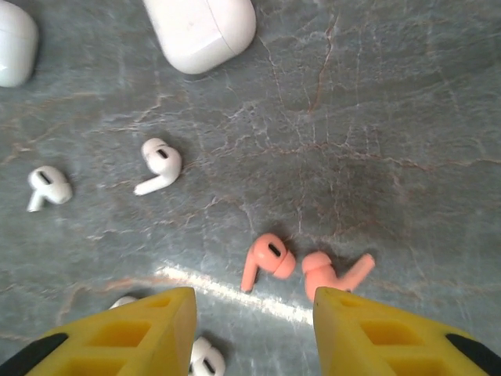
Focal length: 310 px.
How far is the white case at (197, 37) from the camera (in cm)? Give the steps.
Actual size ≈ 4.3 cm
Edge pixels: (157, 37), (254, 37)
Size in the image = 254 - 157 = 97 px
Depth = focal length · actual size / size in the image = 310 · 4.3 / 97 = 13.7 cm
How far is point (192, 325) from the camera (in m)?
0.088
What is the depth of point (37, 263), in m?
0.191
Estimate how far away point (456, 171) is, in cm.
12.2
